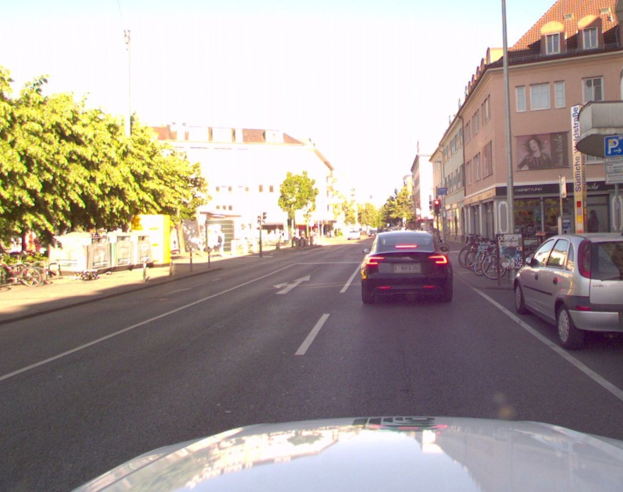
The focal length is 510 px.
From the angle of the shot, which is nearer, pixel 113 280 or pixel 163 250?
pixel 113 280

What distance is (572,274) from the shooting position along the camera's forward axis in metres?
5.77

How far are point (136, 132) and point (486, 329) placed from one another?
72.7 feet

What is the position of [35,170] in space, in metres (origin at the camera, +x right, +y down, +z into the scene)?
(-8.94, -2.51, 18.36)

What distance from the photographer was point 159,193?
2616cm

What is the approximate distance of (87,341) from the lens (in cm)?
816

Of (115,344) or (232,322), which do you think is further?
(232,322)

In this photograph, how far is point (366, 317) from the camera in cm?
855

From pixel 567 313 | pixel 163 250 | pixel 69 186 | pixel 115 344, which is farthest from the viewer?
pixel 163 250

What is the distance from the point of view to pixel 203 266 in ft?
84.0

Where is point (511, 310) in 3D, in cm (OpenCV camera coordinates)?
(359, 114, 857)

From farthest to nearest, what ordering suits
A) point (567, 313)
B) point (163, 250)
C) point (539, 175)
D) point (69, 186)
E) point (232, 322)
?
point (539, 175) → point (163, 250) → point (69, 186) → point (232, 322) → point (567, 313)

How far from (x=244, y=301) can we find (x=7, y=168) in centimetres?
963

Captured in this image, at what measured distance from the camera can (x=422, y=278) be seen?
30.7 ft

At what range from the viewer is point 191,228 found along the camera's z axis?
1890 inches

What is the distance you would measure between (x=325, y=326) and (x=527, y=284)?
10.8ft

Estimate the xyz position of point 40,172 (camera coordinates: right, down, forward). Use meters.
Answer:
(-8.76, -2.44, 18.31)

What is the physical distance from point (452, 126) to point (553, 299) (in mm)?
43299

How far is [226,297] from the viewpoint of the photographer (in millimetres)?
12464

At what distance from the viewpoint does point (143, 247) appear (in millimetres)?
23466

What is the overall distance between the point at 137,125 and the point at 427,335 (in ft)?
77.9

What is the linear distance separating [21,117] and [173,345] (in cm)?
1439

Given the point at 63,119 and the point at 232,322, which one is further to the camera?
the point at 63,119
